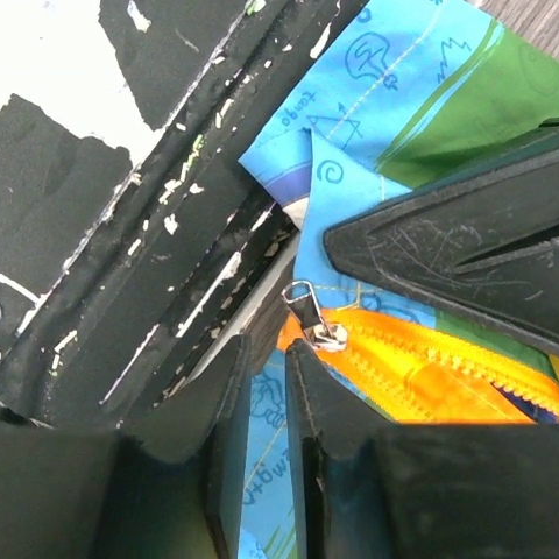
Along the line the hand is pointing, how far ahead of the fingertips does the small metal zipper slider at (x=324, y=334) lie? A rough figure will do. Answer: 6 mm in the pointing direction.
Left or right of the claw is the small metal zipper slider at (x=324, y=334)? Answer: It's right for the small metal zipper slider at (x=324, y=334).
